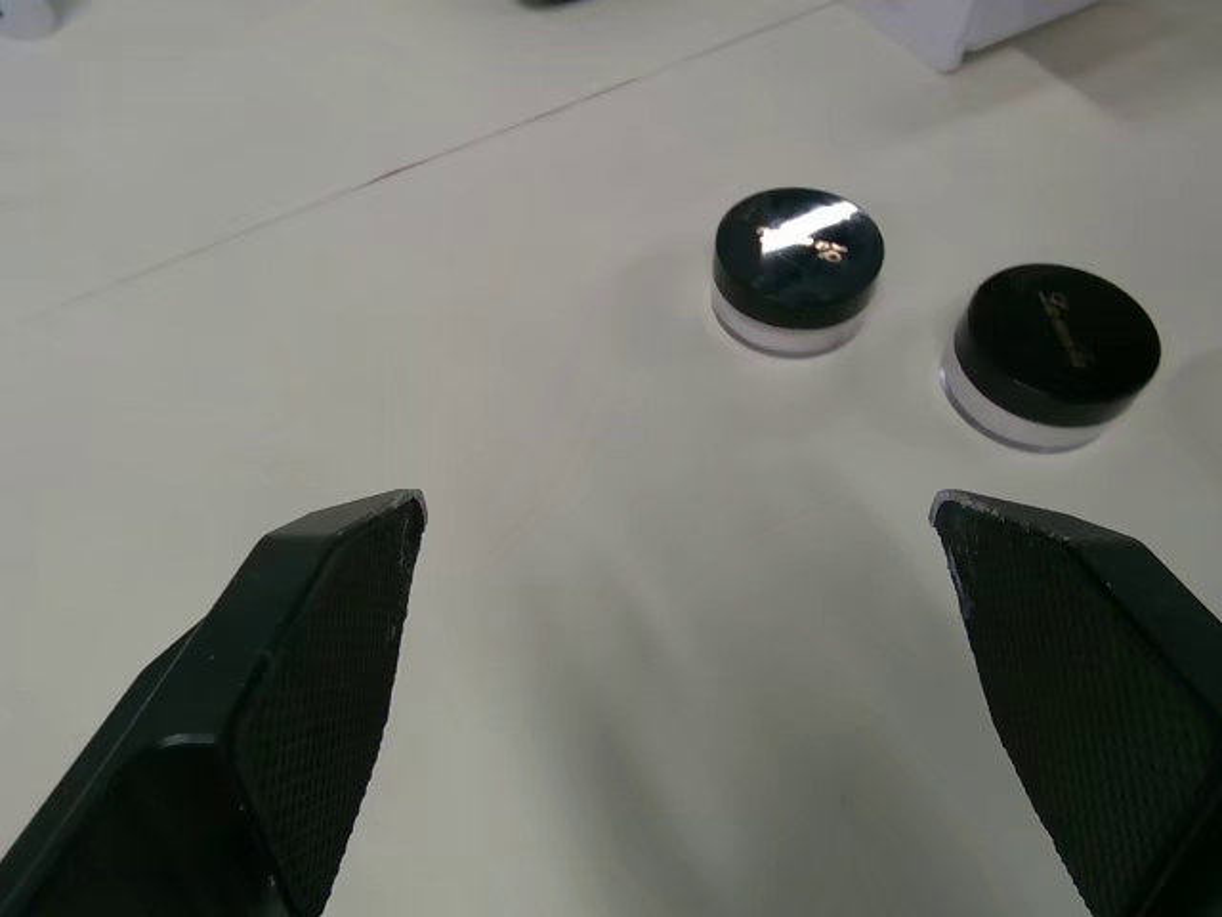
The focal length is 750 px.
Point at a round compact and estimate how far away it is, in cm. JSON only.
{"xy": [799, 253], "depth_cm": 23.4}
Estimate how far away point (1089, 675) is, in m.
0.07
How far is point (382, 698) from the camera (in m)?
0.08
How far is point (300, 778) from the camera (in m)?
0.06
